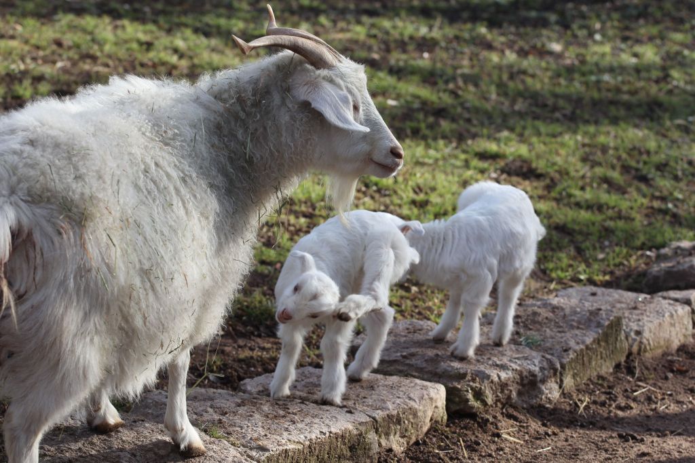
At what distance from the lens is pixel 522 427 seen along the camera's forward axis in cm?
996

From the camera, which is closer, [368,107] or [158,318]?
[158,318]

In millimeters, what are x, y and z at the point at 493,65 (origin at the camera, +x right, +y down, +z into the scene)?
(2169, -2461, 23906)

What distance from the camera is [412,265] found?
10406 millimetres

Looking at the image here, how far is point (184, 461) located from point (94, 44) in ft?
44.4

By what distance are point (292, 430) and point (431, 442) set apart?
57.0 inches

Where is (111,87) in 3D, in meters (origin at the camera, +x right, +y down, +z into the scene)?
(-1.08, -0.66, 7.36)

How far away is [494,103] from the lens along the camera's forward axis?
70.7 feet

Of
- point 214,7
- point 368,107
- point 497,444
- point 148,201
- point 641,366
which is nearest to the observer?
point 148,201

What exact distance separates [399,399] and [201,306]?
2.22 meters

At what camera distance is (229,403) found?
8.73m

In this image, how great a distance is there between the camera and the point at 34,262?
580cm

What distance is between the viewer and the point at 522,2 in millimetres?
29266

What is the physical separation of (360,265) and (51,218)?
3.82 m

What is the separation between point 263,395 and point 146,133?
2832mm

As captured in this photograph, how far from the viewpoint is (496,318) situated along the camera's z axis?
36.0 feet

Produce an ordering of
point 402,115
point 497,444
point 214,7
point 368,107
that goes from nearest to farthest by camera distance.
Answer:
point 368,107 < point 497,444 < point 402,115 < point 214,7

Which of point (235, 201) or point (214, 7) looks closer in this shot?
point (235, 201)

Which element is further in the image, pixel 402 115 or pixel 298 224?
pixel 402 115

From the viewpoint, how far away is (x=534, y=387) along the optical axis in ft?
34.3

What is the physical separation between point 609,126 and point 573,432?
459 inches

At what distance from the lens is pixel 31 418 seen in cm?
605

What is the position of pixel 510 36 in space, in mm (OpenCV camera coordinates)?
(2659, -3168, 26266)
